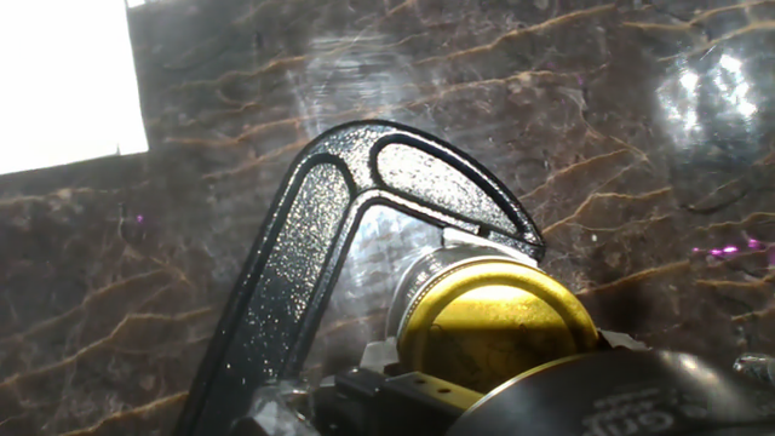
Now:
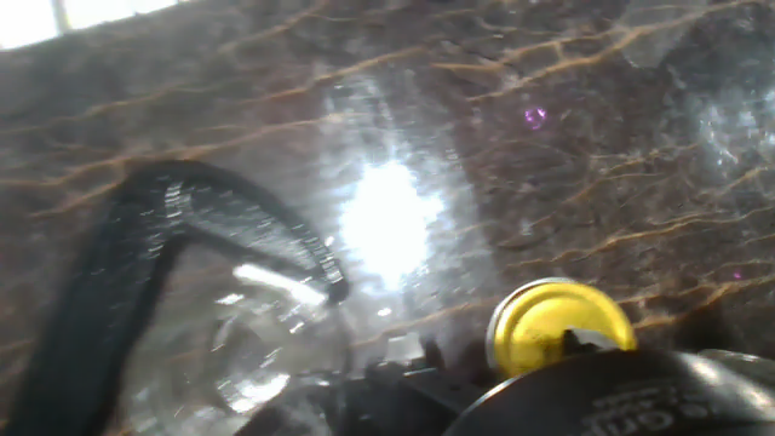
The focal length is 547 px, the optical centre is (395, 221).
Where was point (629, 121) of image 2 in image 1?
out of view
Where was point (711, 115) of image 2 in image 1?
out of view
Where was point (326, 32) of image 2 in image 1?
out of view
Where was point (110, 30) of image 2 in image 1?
out of view
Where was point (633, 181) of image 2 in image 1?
out of view
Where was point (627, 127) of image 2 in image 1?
out of view
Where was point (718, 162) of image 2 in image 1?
out of view
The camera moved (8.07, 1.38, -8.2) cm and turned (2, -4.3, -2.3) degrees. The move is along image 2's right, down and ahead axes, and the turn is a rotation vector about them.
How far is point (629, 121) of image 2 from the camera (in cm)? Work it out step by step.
Match in image 1: out of view, so can't triangulate
Depth: about 37.2 cm
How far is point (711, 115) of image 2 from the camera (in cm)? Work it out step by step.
Match in image 1: out of view, so can't triangulate
Depth: about 36.9 cm
